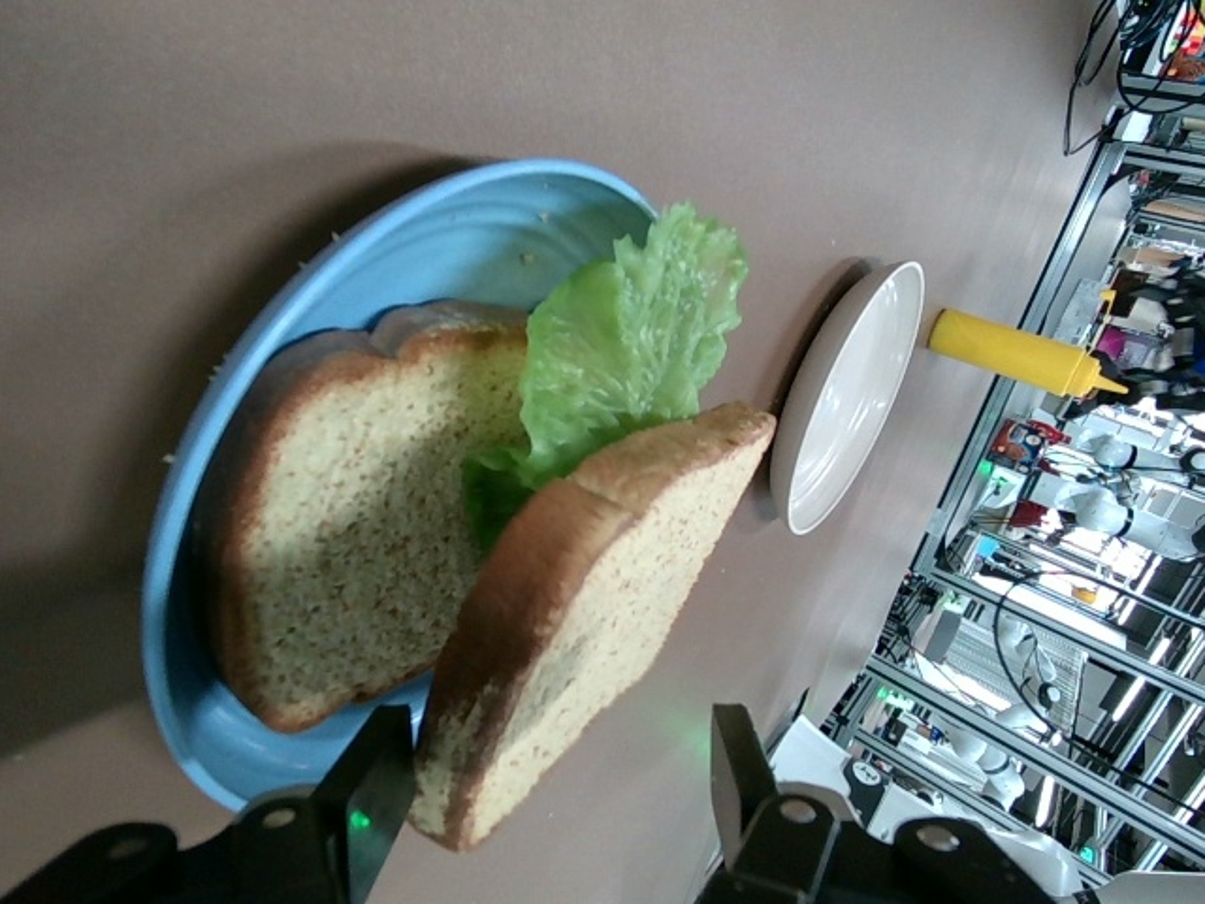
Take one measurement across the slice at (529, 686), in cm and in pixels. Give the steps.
Real size ≈ 11.7 cm
Opposite edges: (444, 845), (671, 424)
Size in the image = √((671 − 444)² + (845 − 424)²) = 478 px
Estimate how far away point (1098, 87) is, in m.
1.016
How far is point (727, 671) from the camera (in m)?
0.647
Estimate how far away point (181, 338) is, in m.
0.150
